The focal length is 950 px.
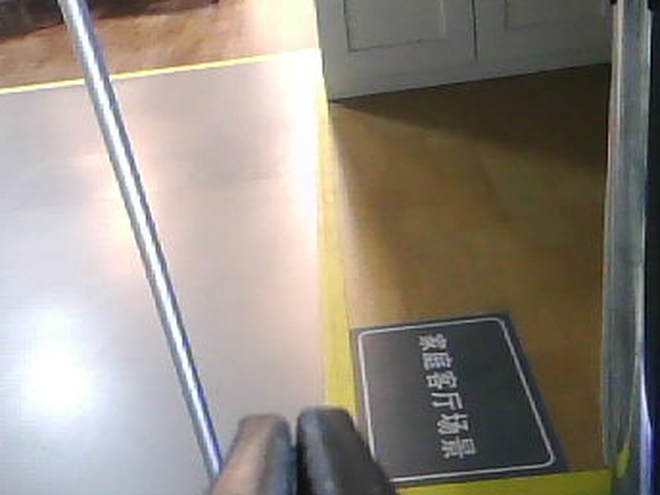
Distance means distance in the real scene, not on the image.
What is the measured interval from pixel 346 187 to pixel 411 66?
57.7 cm

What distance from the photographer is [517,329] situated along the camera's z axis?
1836mm

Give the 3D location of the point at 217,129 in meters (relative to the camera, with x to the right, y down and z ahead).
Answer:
(-0.362, -0.380, 3.033)

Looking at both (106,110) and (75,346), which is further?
(75,346)

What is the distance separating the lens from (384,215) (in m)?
2.262

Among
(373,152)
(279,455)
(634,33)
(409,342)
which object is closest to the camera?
(279,455)

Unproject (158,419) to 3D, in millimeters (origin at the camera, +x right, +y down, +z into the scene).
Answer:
(-309, 309, 1697)

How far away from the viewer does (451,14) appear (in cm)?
275.8

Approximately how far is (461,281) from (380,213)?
1.208 ft

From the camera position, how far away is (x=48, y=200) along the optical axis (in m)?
2.704

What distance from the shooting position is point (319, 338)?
1880 mm

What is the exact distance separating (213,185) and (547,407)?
134.1 cm

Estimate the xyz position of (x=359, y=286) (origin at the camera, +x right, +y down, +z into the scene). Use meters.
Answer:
(0.063, 0.084, 2.023)

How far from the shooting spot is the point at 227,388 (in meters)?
1.731

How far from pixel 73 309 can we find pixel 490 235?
3.088 feet

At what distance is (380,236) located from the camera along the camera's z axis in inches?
85.90

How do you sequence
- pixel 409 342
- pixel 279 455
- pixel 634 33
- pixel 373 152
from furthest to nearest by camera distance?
pixel 373 152
pixel 409 342
pixel 634 33
pixel 279 455

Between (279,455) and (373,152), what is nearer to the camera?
(279,455)

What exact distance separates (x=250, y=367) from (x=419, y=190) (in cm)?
73.4

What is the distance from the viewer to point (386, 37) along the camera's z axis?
281.3cm

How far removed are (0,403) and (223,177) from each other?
109.9 cm

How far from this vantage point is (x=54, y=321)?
81.11 inches
